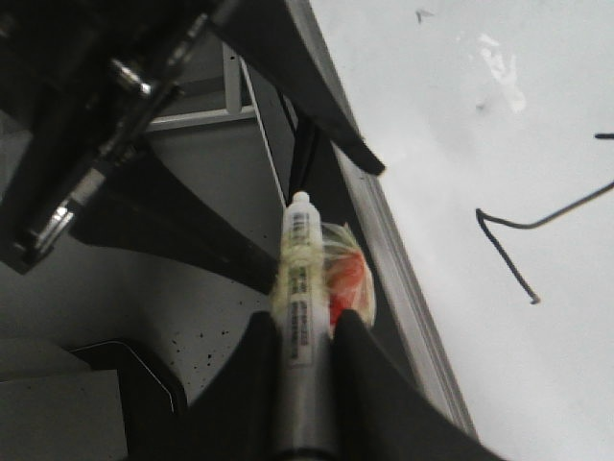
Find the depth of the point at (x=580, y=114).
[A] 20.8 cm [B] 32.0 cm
[A]
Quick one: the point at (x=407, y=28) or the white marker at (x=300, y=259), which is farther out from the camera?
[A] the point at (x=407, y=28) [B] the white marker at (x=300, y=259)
[A]
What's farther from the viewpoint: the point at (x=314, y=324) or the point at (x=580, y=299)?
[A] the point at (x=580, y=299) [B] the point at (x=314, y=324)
[A]
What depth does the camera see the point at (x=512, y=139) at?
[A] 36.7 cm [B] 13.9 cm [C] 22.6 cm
[C]
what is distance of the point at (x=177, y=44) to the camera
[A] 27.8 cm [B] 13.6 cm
[B]
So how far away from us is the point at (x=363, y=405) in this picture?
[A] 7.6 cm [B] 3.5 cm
[A]
